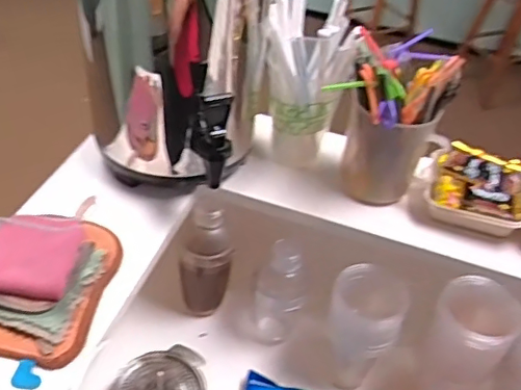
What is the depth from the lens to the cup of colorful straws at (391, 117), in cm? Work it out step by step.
Edges: (424, 33), (352, 199)
True size across the line of sight ~ 24.3 cm
Size in pixels = sqrt((424 - 352)**2 + (199 - 33)**2) = 181 px
Focal length ~ 580 px
Distance = focal length * true size / size in pixels = 580 * 24.3 / 181 = 77.9 cm
